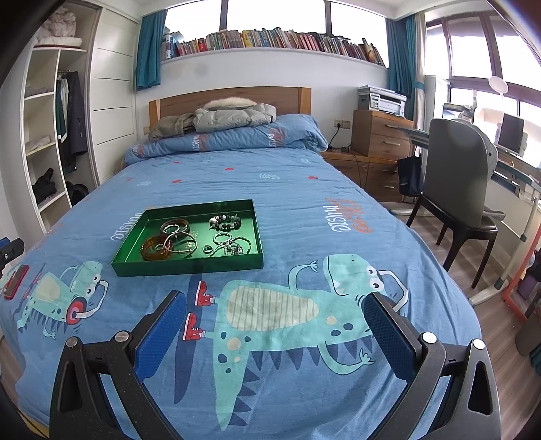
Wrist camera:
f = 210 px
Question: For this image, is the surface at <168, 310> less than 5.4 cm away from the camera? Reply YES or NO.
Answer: NO

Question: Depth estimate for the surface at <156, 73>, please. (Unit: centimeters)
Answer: roughly 131.9 cm

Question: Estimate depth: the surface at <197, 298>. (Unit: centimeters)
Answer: roughly 30.3 cm

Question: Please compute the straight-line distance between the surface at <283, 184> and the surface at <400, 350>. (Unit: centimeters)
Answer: roughly 72.6 cm

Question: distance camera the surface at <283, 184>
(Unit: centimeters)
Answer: roughly 75.4 cm

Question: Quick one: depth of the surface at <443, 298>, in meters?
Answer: roughly 0.270 m

